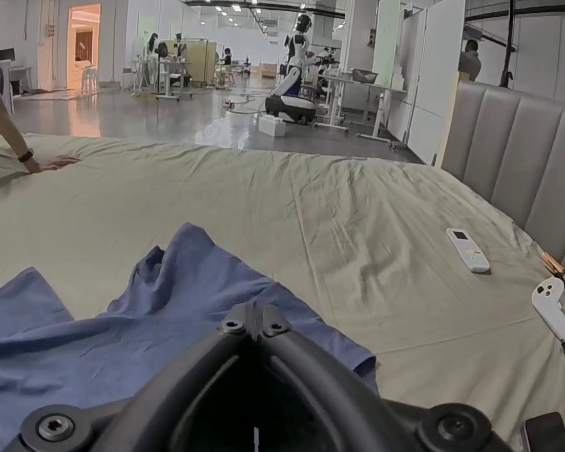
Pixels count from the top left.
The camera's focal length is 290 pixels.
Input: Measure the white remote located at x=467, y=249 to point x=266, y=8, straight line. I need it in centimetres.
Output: That's roughly 705.5cm.
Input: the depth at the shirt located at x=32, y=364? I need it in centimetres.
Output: Close to 20.7cm.
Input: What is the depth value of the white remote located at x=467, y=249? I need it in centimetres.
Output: About 50.9cm.
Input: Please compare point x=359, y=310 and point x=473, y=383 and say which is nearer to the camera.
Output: Point x=473, y=383 is closer.
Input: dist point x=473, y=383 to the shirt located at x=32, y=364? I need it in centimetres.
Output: They're about 48.9cm apart.
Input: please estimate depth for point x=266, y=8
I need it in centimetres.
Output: Looks like 542.6cm.
